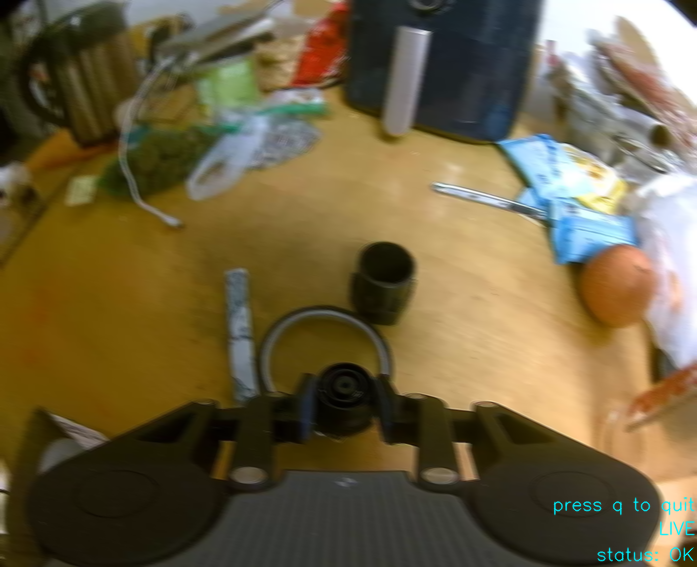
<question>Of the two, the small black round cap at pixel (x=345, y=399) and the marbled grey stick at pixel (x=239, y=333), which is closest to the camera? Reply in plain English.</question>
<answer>The small black round cap at pixel (x=345, y=399) and the marbled grey stick at pixel (x=239, y=333) differ in depth, and the closer of them is the small black round cap.</answer>
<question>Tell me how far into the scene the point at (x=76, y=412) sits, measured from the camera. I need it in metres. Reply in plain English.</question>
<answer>By my estimate, the point at (x=76, y=412) is 0.186 m from the camera.</answer>
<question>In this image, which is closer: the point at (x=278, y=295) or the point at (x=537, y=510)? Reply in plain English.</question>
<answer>Between the point at (x=278, y=295) and the point at (x=537, y=510), the one closer to the camera is the point at (x=537, y=510).</answer>
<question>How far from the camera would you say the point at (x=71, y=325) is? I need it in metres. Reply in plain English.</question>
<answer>From where the picture was taken, the point at (x=71, y=325) is about 0.225 m away.</answer>
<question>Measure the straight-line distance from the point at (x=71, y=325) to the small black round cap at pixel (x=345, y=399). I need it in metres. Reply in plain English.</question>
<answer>Taking depth into account, the point at (x=71, y=325) and the small black round cap at pixel (x=345, y=399) are 0.276 m apart.</answer>
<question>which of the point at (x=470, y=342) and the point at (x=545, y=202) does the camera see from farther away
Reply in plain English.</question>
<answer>In this photo, of the point at (x=470, y=342) and the point at (x=545, y=202), the more distant one is the point at (x=545, y=202).</answer>
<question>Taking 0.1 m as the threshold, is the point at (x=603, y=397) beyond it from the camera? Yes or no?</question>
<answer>yes</answer>
